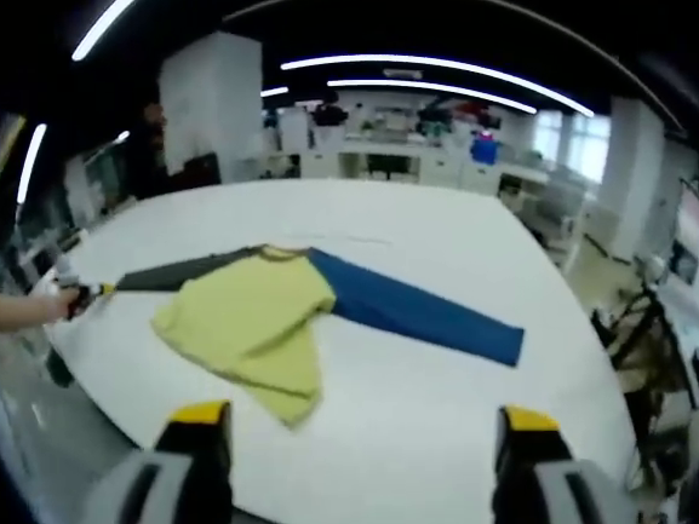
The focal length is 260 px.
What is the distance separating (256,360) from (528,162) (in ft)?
18.025

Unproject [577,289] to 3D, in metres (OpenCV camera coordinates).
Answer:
(2.248, 0.203, 1.755)

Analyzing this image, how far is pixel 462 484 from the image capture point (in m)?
0.161

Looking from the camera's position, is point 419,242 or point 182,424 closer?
point 182,424

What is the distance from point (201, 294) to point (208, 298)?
2.5 centimetres

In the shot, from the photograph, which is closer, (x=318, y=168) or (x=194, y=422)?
(x=194, y=422)

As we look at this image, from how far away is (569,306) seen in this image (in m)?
0.378

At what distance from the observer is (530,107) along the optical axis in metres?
4.337

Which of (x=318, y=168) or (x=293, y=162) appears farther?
(x=293, y=162)

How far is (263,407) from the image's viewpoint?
25.3 cm

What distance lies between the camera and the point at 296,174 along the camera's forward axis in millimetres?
3172

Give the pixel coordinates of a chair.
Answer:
[626,327]

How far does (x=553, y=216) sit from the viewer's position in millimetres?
1810

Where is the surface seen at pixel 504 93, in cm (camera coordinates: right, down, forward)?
(367.6, -428.6, 435.4)

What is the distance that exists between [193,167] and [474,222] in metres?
2.843

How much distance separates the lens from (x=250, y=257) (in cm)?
54.9

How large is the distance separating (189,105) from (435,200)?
299.1 centimetres

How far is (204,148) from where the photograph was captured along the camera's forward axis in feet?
7.746
